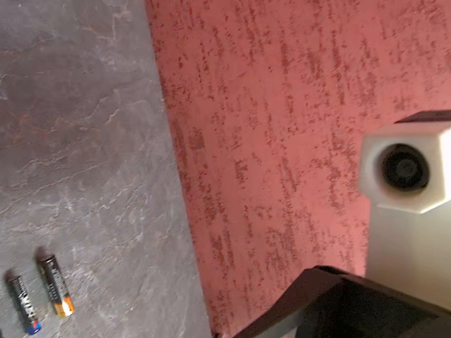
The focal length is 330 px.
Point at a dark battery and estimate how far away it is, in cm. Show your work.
Pixel: (17, 285)
Edge pixels: (9, 270), (36, 332)
Apparent span = √((36 - 9)² + (332 - 270)²) = 68 px
Physical span ≈ 4.8 cm
Distance from the camera = focal length · physical span / apparent span = 330 · 4.8 / 68 = 23.3 cm
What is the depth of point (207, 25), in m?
0.611
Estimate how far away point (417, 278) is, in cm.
15.4
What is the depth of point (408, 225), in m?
0.150
